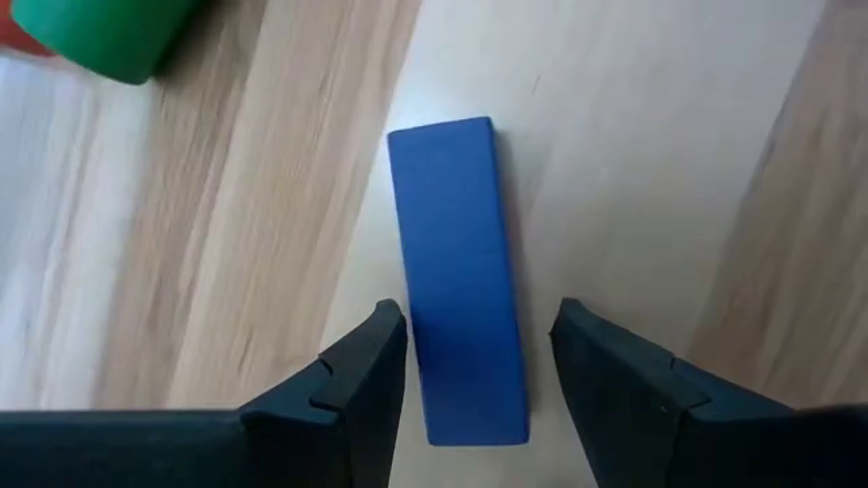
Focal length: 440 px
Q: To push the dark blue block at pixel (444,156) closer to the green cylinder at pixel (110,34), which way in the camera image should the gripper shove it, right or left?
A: left
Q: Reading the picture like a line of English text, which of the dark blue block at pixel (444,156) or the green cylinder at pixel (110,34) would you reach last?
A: the dark blue block
